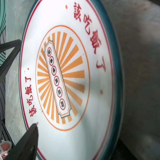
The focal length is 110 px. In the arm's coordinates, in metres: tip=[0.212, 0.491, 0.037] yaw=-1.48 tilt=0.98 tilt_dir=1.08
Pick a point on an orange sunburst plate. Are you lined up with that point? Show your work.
Orange sunburst plate: pixel (70, 73)
Where the gripper would land if lowered vertically: (67, 128)
Gap right in the picture: about -0.019 m, after correcting for the viewing angle (in raw pixels, the point is right of the landing spot)
Gap up in the picture: about 0.042 m
Picture right, in the arm's axes = (cos(yaw), sin(yaw)) = (cos(-1.48), sin(-1.48)) = (0.091, -0.996)
Picture up, in the arm's axes = (-sin(yaw), cos(yaw)) = (0.996, 0.091)
Move = gap right * picture right + gap up * picture up = -0.019 * (0.091, -0.996) + 0.042 * (0.996, 0.091) = (0.040, 0.023) m
Goal = tip + move = (0.212, 0.491) + (0.040, 0.023) = (0.252, 0.514) m
Distance to move = sqrt(0.040^2 + 0.023^2) = 0.046 m
Lined up (within 0.02 m)? 0.046 >= 0.02, so no
